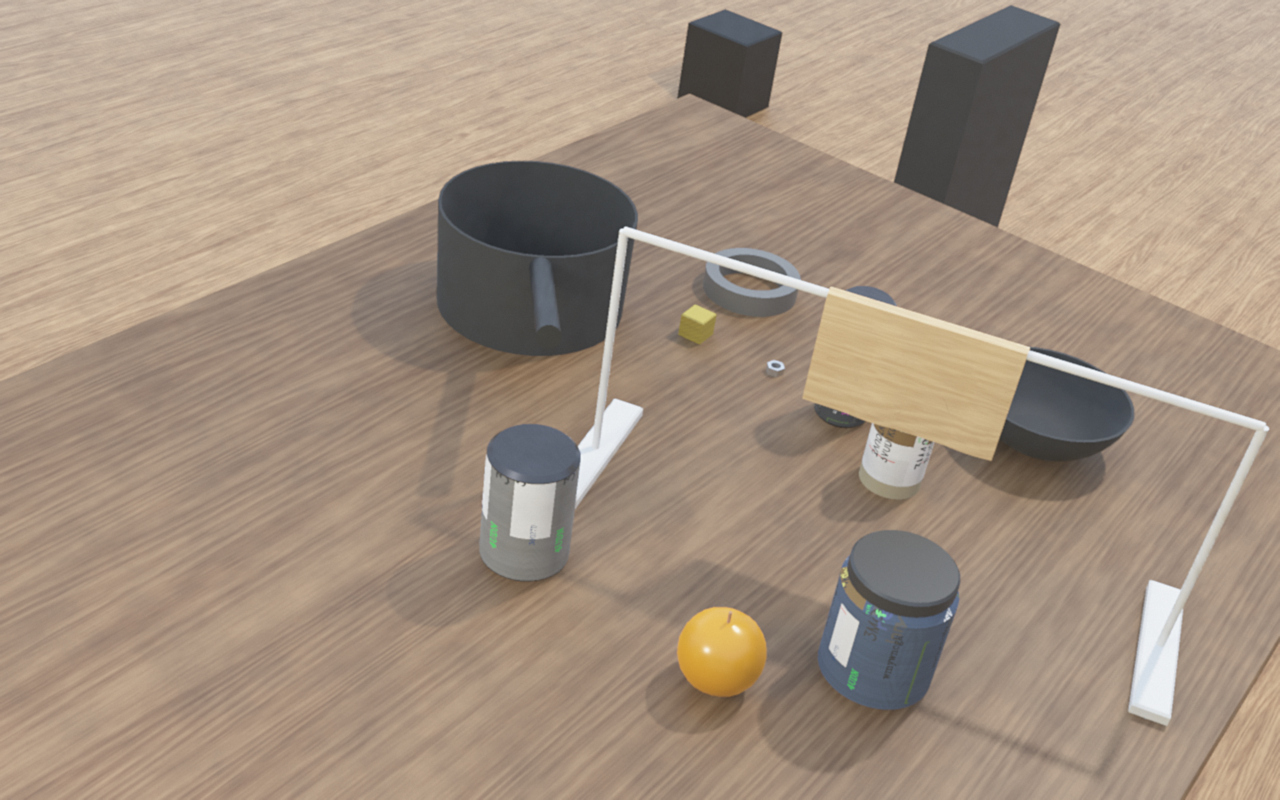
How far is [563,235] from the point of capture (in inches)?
60.29

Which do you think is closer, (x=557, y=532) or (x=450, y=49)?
(x=557, y=532)

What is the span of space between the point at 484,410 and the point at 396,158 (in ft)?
6.286

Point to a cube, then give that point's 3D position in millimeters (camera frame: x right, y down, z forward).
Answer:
(697, 324), at (59, -77, 1440)

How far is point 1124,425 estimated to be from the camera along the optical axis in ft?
4.419

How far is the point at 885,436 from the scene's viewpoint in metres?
1.253

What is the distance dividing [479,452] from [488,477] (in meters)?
0.171

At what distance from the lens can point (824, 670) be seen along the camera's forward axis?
1.083 meters

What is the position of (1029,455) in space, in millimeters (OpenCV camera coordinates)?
(371, 53, 1341)

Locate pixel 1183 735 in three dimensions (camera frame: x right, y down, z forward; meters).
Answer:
(0.420, 0.259, 1.089)

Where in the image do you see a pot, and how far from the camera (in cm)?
(531, 225), 152.9 cm

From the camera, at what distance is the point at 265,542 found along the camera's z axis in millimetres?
1137

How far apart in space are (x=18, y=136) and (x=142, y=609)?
2253 millimetres

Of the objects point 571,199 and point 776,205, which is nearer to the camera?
point 571,199

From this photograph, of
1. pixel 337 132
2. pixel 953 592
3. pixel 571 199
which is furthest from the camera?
pixel 337 132

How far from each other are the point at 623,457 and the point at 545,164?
1.226 feet

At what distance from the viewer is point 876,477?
4.194ft

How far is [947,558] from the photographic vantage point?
1.051 meters

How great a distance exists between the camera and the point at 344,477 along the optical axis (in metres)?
1.214
